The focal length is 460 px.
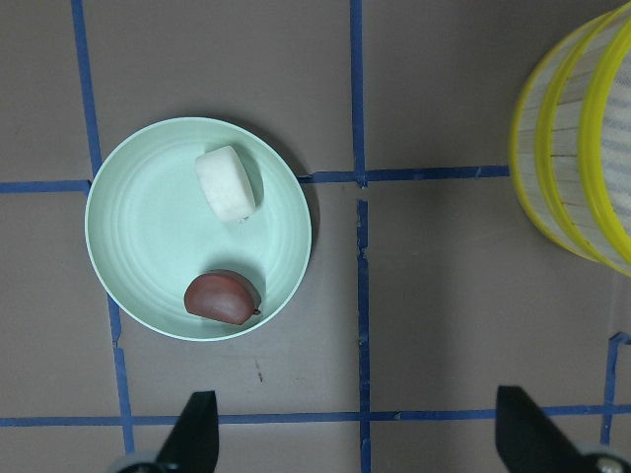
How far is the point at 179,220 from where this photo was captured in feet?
1.383

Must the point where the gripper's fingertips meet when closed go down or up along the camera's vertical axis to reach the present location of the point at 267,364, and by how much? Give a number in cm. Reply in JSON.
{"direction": "down", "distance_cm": 6.6}

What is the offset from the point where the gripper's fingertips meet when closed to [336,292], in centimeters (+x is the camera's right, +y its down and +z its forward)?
(0.5, -0.6, 27.5)

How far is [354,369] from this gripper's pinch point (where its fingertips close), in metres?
0.298

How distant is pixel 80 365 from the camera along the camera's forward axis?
0.453 m

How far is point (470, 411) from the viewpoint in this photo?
0.454m

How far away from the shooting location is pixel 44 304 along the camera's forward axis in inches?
17.44

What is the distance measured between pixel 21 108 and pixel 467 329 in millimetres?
460

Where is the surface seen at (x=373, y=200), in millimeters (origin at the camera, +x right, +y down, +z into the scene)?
(50, -35, 419)

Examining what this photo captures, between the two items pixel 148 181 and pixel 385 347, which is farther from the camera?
pixel 385 347

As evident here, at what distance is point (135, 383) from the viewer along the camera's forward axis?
456 millimetres

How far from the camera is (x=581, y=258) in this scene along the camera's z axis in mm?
424

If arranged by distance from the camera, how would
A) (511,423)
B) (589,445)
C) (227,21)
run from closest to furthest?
(511,423) → (227,21) → (589,445)

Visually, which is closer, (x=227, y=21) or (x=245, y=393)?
(x=227, y=21)

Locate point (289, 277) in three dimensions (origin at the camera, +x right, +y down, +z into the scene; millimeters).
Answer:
(-26, 36, 417)

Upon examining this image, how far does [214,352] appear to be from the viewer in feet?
1.473

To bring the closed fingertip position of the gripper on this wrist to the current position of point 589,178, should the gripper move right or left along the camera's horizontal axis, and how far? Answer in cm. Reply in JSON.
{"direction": "right", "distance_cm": 17.1}

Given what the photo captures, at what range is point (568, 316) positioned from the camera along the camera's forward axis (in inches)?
17.12

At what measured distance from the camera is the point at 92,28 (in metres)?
0.399

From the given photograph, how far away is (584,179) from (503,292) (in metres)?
0.149

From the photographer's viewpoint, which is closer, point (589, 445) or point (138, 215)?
point (138, 215)

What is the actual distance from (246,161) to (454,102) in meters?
0.190

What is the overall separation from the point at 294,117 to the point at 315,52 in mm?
58

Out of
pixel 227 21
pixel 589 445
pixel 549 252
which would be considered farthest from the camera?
pixel 589 445

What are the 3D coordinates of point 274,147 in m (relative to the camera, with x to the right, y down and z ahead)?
(-0.039, -0.083, 0.414)

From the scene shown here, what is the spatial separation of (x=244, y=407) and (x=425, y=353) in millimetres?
188

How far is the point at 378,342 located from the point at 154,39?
0.344 m
